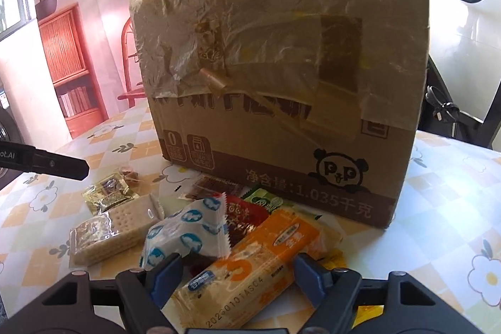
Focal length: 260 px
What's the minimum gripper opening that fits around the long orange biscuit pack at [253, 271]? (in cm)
Probably around 4.3 cm.

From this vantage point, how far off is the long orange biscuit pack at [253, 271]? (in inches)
I'd say 6.3 in.

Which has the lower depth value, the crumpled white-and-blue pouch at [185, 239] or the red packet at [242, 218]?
The crumpled white-and-blue pouch, it seems.

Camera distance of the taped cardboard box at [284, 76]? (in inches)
Close to 7.2 in.

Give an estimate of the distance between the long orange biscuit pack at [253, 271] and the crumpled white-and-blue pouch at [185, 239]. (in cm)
~5.1 cm

